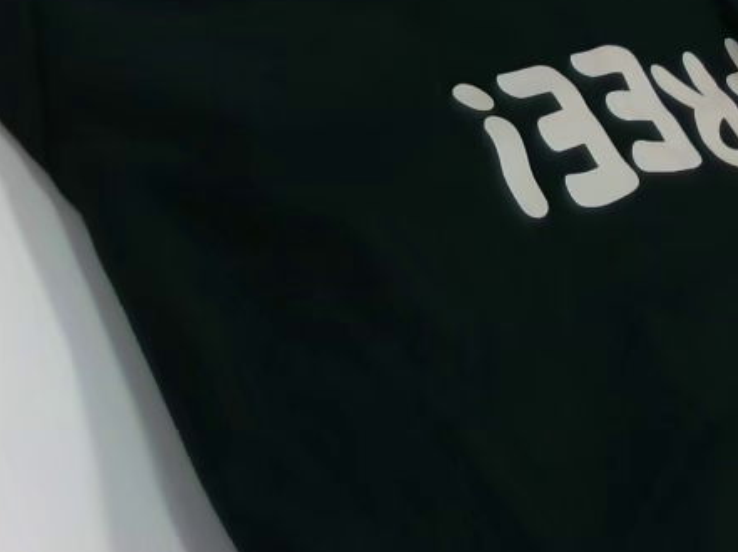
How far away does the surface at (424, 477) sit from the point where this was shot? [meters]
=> 0.224 m
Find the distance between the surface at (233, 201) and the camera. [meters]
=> 0.239 m
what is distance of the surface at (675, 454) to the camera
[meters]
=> 0.268 m
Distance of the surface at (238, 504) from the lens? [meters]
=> 0.203 m
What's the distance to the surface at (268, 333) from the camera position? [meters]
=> 0.225 m
